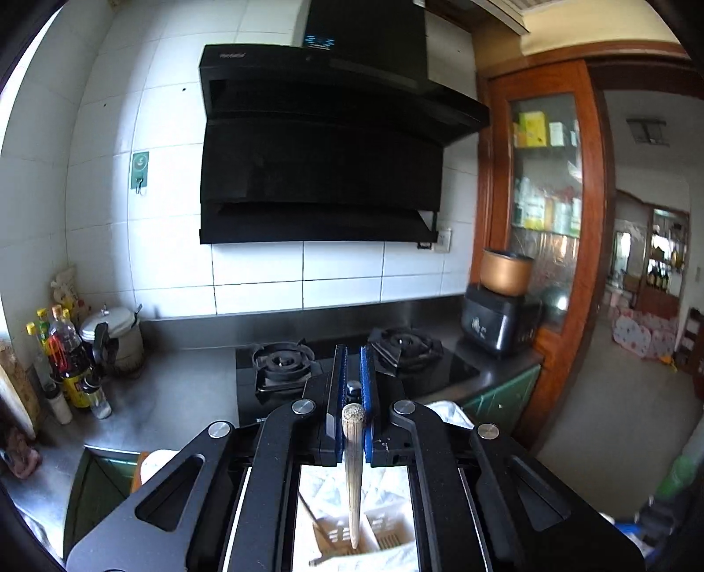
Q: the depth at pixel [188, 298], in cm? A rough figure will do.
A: 83 centimeters.
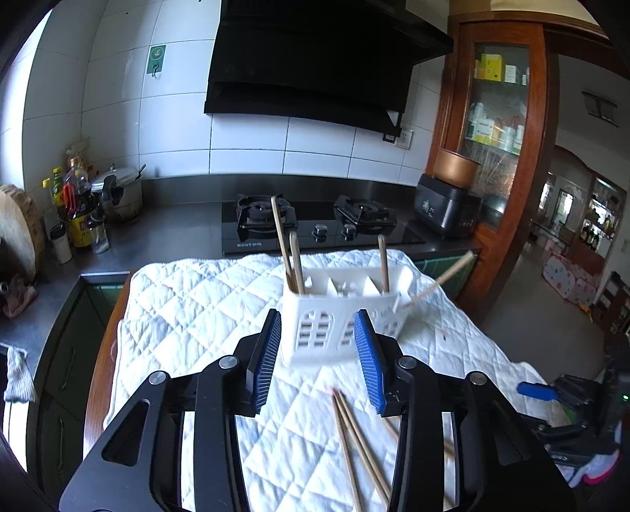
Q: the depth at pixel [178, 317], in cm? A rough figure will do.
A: 38 centimeters.
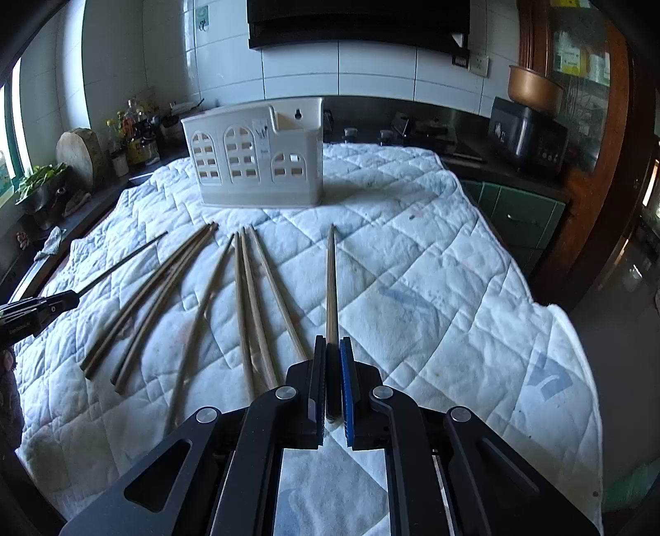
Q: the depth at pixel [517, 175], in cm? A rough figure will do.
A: 58 centimeters.
